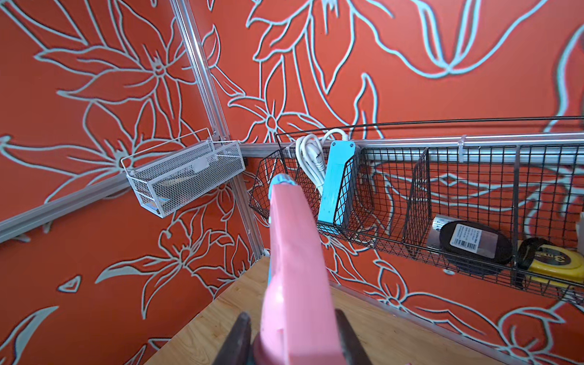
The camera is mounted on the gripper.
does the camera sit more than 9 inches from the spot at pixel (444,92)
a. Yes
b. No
a.
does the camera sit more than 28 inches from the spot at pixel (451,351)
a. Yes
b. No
b.
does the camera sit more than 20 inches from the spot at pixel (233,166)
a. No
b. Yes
b.
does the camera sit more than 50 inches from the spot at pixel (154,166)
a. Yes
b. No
b.
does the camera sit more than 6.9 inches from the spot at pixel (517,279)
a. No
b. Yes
b.
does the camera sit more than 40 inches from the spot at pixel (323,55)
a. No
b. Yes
a.
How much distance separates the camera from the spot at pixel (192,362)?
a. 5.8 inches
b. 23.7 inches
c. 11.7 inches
b.
